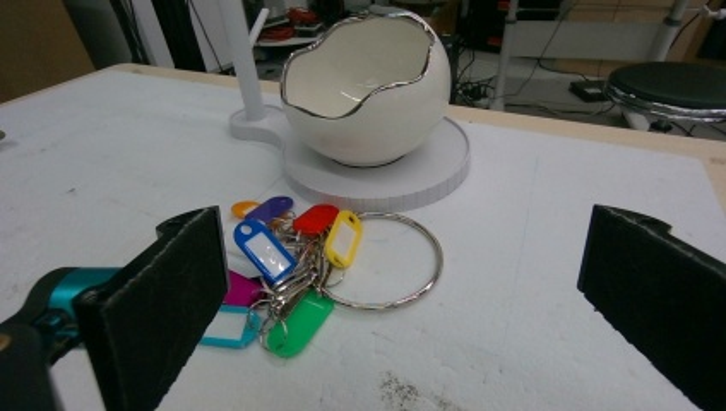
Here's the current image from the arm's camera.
**What does the egg-shaped white bowl at 358,120 measure across (cm)? Answer in a sentence.**
The estimated width of the egg-shaped white bowl at 358,120 is 12.0 cm.

**Give the 3D distance separating the egg-shaped white bowl at 358,120 and the stool at 668,89. Use cm. Answer in a sentence.**
The vector from the egg-shaped white bowl at 358,120 to the stool at 668,89 has a length of 98.1 cm.

**whats closer to the camera the egg-shaped white bowl at 358,120 or the stool at 668,89
Answer in a sentence.**
Comparing the egg-shaped white bowl at 358,120 and the stool at 668,89, the smaller distance from the camera belongs to the egg-shaped white bowl.

